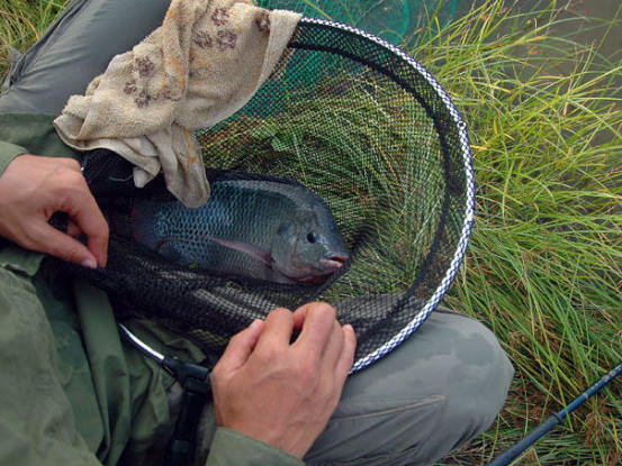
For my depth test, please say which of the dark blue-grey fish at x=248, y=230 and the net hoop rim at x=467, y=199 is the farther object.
dark blue-grey fish

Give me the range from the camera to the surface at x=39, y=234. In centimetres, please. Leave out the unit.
76.2

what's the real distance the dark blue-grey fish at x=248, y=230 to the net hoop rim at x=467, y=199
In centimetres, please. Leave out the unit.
32.2

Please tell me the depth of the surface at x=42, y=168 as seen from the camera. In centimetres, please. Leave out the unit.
78.4

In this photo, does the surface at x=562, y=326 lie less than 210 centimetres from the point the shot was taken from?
yes

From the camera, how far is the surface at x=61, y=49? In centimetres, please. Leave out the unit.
96.4

